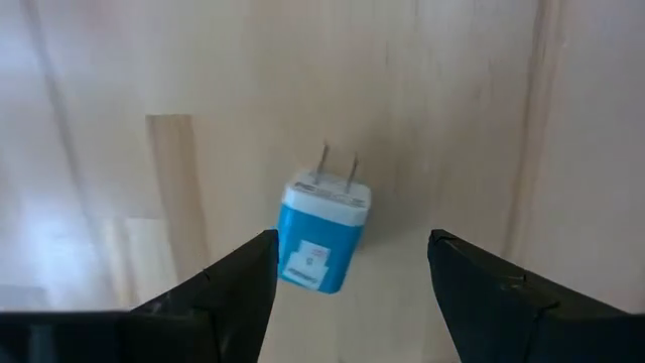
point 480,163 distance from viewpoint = 0.13 m
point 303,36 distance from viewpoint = 0.13 m
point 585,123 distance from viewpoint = 0.12 m
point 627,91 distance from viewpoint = 0.12 m
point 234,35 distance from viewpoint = 0.13 m
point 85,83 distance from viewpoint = 0.15 m
